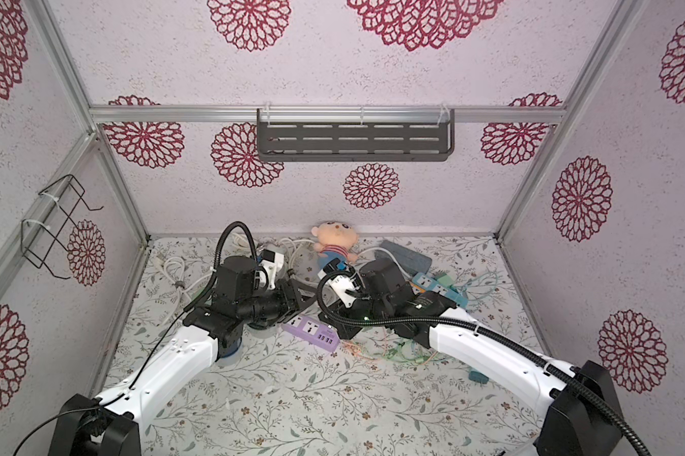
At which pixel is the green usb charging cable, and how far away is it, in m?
(393, 355), 0.965 m
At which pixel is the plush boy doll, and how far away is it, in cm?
(338, 237), 112.6 cm
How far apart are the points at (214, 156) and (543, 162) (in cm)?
91.0
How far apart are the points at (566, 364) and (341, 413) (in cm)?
51.8
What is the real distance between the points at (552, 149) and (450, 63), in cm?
38.4
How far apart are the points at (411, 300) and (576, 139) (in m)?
0.704
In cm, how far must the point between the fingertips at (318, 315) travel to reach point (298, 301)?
10.6
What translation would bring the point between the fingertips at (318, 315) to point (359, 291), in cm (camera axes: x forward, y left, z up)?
-9.1, -7.3, 5.6
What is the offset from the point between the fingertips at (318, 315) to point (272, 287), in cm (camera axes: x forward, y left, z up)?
-7.8, 9.1, 6.3
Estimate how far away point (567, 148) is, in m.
0.987
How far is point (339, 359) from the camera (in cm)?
96.9
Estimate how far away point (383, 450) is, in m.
0.827
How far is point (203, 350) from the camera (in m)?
0.561
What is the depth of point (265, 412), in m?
0.877
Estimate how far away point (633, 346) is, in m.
0.790
